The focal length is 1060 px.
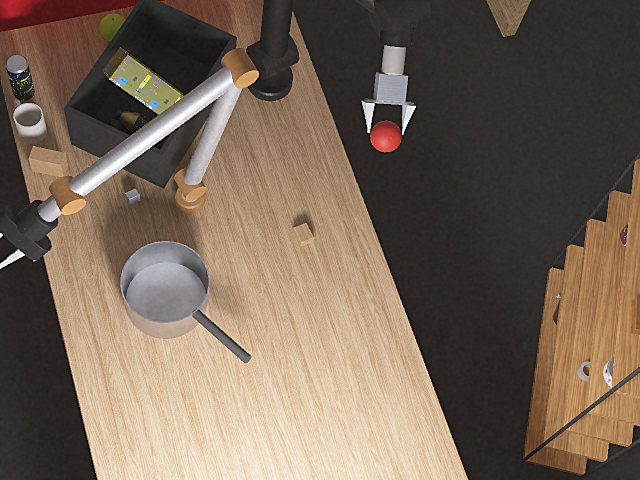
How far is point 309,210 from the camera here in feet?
8.643

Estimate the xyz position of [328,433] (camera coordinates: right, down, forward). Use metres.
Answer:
(0.019, 0.439, 2.407)

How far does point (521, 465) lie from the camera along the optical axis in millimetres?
3070

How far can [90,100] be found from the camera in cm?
259.2

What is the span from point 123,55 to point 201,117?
11.60 inches

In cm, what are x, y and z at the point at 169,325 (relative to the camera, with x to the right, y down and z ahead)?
(-33.6, 19.1, 236.9)

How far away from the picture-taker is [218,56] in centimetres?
271.0

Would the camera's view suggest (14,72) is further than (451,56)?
No

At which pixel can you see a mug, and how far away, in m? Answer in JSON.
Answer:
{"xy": [29, 122], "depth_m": 2.644}

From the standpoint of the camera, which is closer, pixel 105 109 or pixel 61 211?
pixel 61 211

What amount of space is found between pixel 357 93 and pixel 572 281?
96.3 centimetres

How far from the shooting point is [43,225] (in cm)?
222.0

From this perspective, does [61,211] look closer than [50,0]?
Yes

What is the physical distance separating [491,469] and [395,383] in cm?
73.9

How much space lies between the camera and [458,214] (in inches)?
133.33

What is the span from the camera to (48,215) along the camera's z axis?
2.222 meters

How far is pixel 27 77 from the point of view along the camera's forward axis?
2592 mm

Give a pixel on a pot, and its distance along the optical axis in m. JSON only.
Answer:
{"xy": [170, 293], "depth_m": 2.499}

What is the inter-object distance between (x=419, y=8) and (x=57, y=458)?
159.6cm
